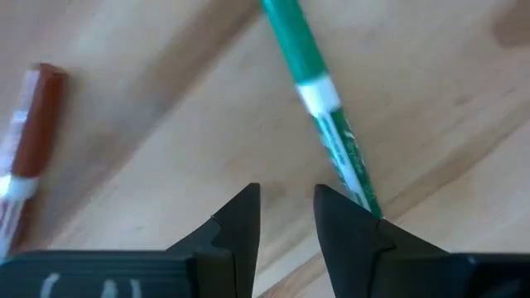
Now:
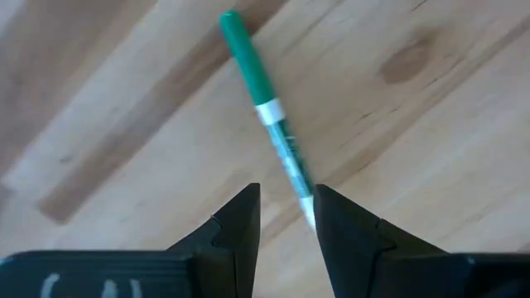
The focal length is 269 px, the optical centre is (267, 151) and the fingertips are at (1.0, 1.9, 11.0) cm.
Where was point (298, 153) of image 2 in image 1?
[359, 159]
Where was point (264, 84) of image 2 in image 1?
[309, 51]
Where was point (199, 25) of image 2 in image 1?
out of view
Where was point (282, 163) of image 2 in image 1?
[334, 172]
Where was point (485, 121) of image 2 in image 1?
out of view
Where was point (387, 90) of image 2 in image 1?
[502, 58]
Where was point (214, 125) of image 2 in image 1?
[238, 114]
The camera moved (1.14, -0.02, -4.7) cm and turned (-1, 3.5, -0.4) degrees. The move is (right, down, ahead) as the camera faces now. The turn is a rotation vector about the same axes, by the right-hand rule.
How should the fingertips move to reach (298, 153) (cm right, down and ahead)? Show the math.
In image 1: (359, 159)
Lens distortion: small
With the camera's turn undone = (359, 159) rotated by (1, -3.5, 0.4) degrees = (341, 155)
Parallax in x = 341 - 298 = 43 px
Pixels from centre = 341 - 267 = 74 px
Depth = (focal length * move right - pixels from centre * move ahead) / parallax = (269 * 1.14 - 74 * (-4.7)) / 43 = (306.66 - (-347.8)) / 43 = 654.46 / 43 = 15.2 cm
Right of the camera = (x - centre x) * depth / focal length = (298 - 267) * 15.2 / 269 = 1.8 cm
Down from the camera = (y - centre y) * depth / focal length = (153 - 151) * 15.2 / 269 = 0.1 cm
From the fingertips = (right, down, depth) - fingertips = (1.8, 0.1, 15.2) - (1.0, 1.9, 11.0) = (0.8, -1.8, 4.2) cm
Between the fingers? no
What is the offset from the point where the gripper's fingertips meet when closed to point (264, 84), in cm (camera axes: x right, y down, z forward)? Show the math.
In image 1: (309, 51)
Lens distortion: small
With the camera's turn undone = (309, 51) rotated by (1, -3.5, 0.4) degrees = (293, 47)
Parallax in y = 47 - 84 = -37 px
Pixels from centre = 47 - 151 = -104 px
Depth = (focal length * move down - pixels from centre * move ahead) / parallax = (269 * (-0.02) - (-104) * (-4.7)) / (-37) = (-5.38 - 488.8) / (-37) = -494.18 / (-37) = 13.4 cm
Right of the camera = (x - centre x) * depth / focal length = (264 - 267) * 13.4 / 269 = -0.1 cm
Down from the camera = (y - centre y) * depth / focal length = (84 - 151) * 13.4 / 269 = -3.3 cm
From the fingertips = (right, down, depth) - fingertips = (-0.1, -3.3, 13.4) - (1.0, 1.9, 11.0) = (-1.1, -5.2, 2.4) cm
Between the fingers? no
